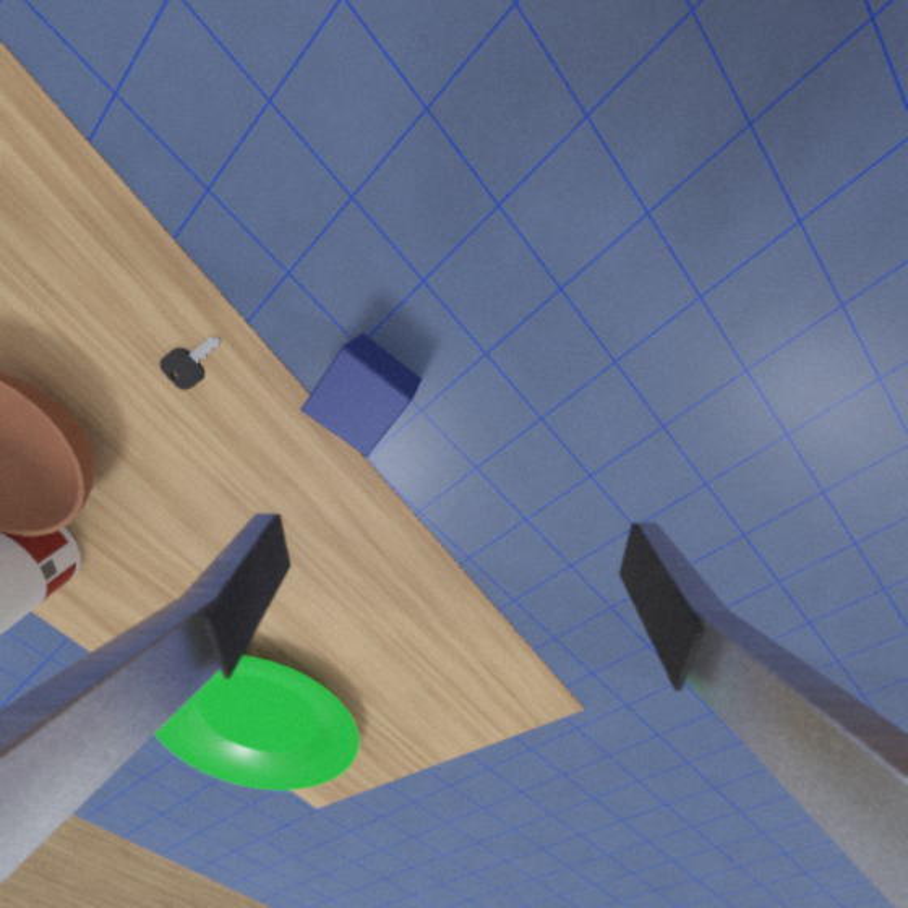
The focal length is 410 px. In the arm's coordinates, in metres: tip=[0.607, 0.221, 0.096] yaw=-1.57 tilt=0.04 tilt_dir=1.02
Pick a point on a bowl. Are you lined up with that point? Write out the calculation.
Bowl: pixel (39, 461)
Going straight down, the gripper lands at: (467, 388)
Offset right in the picture ≈ -0.267 m
Offset up in the picture ≈ -0.054 m
Picture right, in the arm's axes = (cos(yaw), sin(yaw)) = (cos(-1.57), sin(-1.57)) = (0.001, -1.000)
Picture up, in the arm's axes = (-sin(yaw), cos(yaw)) = (1.000, 0.001)
Move = offset right × picture right + offset up × picture up = -0.267 × (0.001, -1.000) + (-0.054) × (1.000, 0.001) = (-0.054, 0.267) m
Target = tip + move = (0.607, 0.221) + (-0.054, 0.267) = (0.553, 0.488) m
Distance to move = √((-0.054)² + 0.267²) = 0.272 m
Lined up (within 0.02 m)? 0.272 ≥ 0.02, so no
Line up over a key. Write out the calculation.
Key: pixel (187, 364)
Going straight down, the gripper lands at: (467, 388)
Offset right in the picture ≈ -0.156 m
Offset up in the picture ≈ 0.010 m
Picture right, in the arm's axes = (cos(yaw), sin(yaw)) = (cos(-1.57), sin(-1.57)) = (0.001, -1.000)
Picture up, in the arm's axes = (-sin(yaw), cos(yaw)) = (1.000, 0.001)
Move = offset right × picture right + offset up × picture up = -0.156 × (0.001, -1.000) + 0.010 × (1.000, 0.001) = (0.010, 0.156) m
Target = tip + move = (0.607, 0.221) + (0.010, 0.156) = (0.617, 0.377) m
Distance to move = √(0.010² + 0.156²) = 0.156 m
Lined up before moving (within 0.02 m)? 0.156 ≥ 0.02, so no
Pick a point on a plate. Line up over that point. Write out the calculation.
Plate: pixel (263, 728)
Going straight down, the gripper lands at: (467, 388)
Offset right in the picture ≈ -0.172 m
Offset up in the picture ≈ -0.314 m
Picture right, in the arm's axes = (cos(yaw), sin(yaw)) = (cos(-1.57), sin(-1.57)) = (0.001, -1.000)
Picture up, in the arm's axes = (-sin(yaw), cos(yaw)) = (1.000, 0.001)
Move = offset right × picture right + offset up × picture up = -0.172 × (0.001, -1.000) + (-0.314) × (1.000, 0.001) = (-0.314, 0.172) m
Target = tip + move = (0.607, 0.221) + (-0.314, 0.172) = (0.293, 0.393) m
Distance to move = √((-0.314)² + 0.172²) = 0.358 m
Lined up before moving (within 0.02 m)? 0.358 ≥ 0.02, so no
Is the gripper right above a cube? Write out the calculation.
Cube: pixel (362, 394)
Going straight down, the gripper lands at: (467, 388)
Offset right in the picture ≈ -0.049 m
Offset up in the picture ≈ 0.007 m
Picture right, in the arm's axes = (cos(yaw), sin(yaw)) = (cos(-1.57), sin(-1.57)) = (0.001, -1.000)
Picture up, in the arm's axes = (-sin(yaw), cos(yaw)) = (1.000, 0.001)
Move = offset right × picture right + offset up × picture up = -0.049 × (0.001, -1.000) + 0.007 × (1.000, 0.001) = (0.007, 0.049) m
Target = tip + move = (0.607, 0.221) + (0.007, 0.049) = (0.614, 0.270) m
Distance to move = √(0.007² + 0.049²) = 0.049 m
Lined up (within 0.02 m)? 0.049 ≥ 0.02, so no
